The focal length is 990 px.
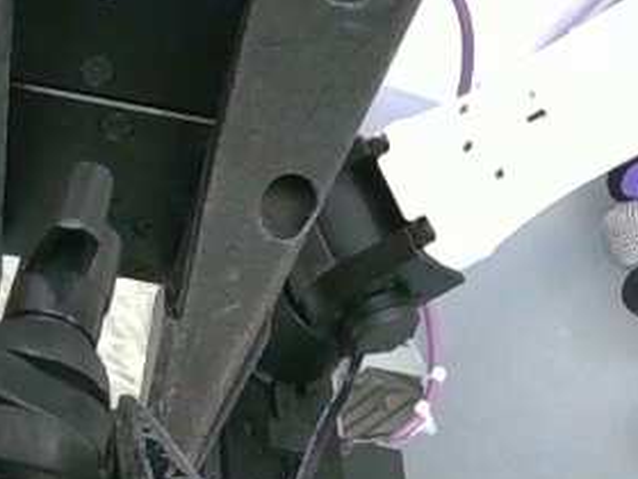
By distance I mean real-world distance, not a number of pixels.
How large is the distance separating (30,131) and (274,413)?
15.57 inches

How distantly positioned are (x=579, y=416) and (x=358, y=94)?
584 mm

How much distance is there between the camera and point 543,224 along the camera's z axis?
0.78 meters

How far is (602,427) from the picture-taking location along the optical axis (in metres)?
0.69

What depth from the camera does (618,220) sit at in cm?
78.7

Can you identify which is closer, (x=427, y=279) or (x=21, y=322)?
(x=21, y=322)

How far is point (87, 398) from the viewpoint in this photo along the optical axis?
0.10 metres

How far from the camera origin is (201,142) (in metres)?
0.16

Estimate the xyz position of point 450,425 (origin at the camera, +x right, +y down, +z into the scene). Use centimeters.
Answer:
(7.4, 11.1, 61.8)

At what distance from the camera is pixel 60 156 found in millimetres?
158

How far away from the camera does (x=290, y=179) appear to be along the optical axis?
0.14 meters

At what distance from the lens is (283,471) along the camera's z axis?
526 mm

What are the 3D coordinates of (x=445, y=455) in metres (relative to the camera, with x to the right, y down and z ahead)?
(0.070, 0.127, 0.604)

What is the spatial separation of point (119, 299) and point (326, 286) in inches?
5.35

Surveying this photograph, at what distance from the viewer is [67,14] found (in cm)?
14.1

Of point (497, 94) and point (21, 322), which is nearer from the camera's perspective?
point (21, 322)

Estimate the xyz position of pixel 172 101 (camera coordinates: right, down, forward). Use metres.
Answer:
(-0.023, -0.021, 0.153)

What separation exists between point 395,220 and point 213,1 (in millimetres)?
325

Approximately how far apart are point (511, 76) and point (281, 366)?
0.607 feet
